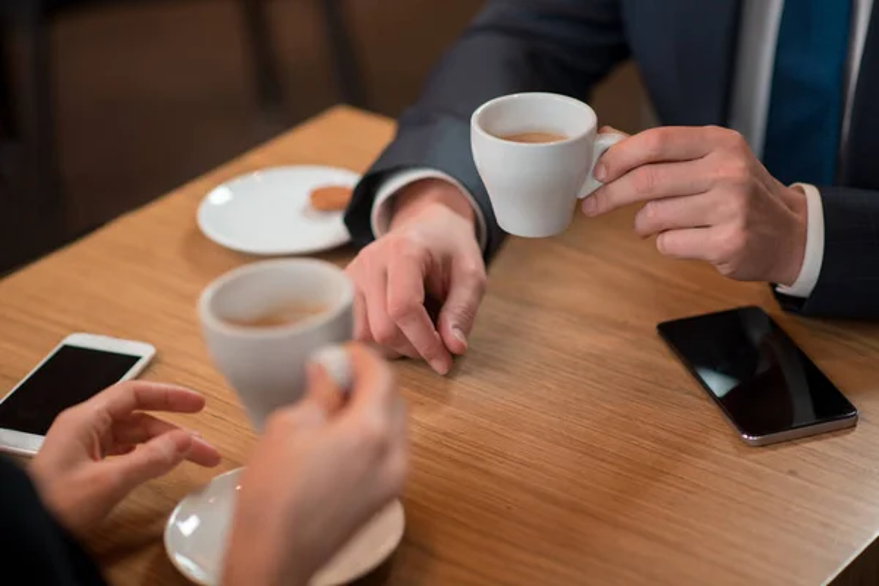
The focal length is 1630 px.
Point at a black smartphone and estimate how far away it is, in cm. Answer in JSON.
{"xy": [758, 375], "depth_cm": 107.0}
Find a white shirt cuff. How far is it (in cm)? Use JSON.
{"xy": [406, 180], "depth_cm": 121.1}
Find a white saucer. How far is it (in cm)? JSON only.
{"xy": [274, 211], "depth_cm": 128.5}
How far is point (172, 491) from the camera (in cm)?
99.3
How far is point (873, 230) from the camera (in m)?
1.116
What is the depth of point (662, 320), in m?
1.140
